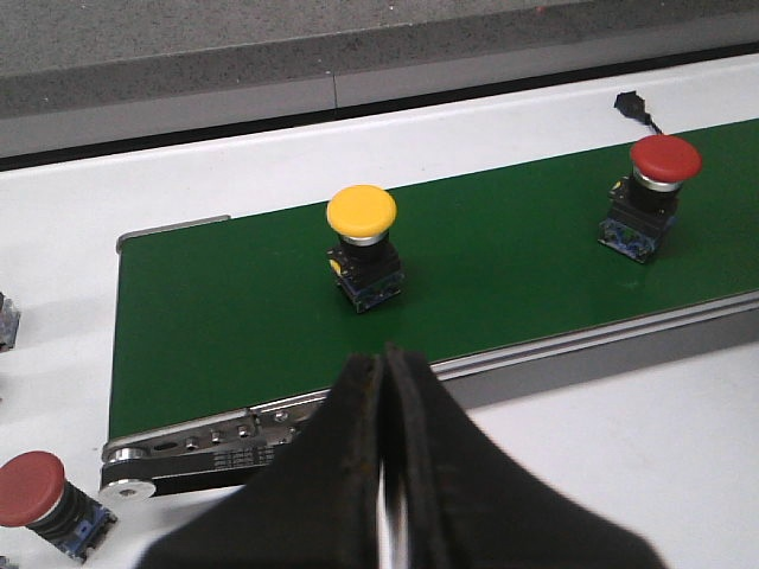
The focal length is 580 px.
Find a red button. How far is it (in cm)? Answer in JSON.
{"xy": [32, 479], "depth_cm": 29.8}
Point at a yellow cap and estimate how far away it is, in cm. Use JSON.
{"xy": [362, 210], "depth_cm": 31.1}
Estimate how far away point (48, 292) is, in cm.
46.6
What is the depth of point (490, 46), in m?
0.563
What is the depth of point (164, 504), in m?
0.358
